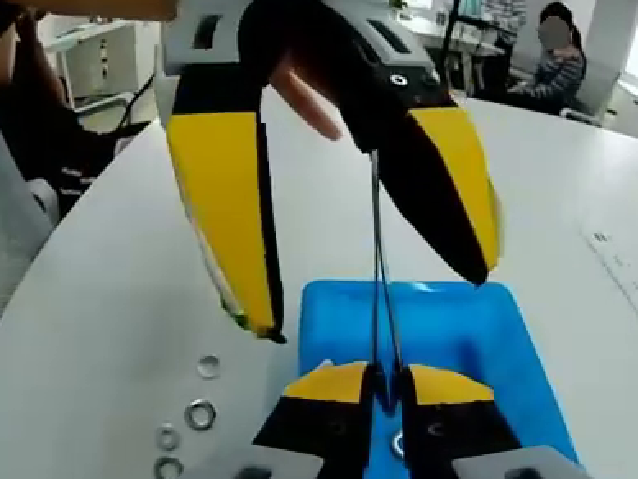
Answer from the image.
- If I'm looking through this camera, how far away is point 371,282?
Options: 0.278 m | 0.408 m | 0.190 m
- 0.190 m
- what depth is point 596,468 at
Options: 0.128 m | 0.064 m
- 0.128 m
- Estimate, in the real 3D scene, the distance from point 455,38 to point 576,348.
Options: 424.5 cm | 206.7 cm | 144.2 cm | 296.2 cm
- 206.7 cm
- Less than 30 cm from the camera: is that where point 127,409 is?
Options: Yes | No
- Yes
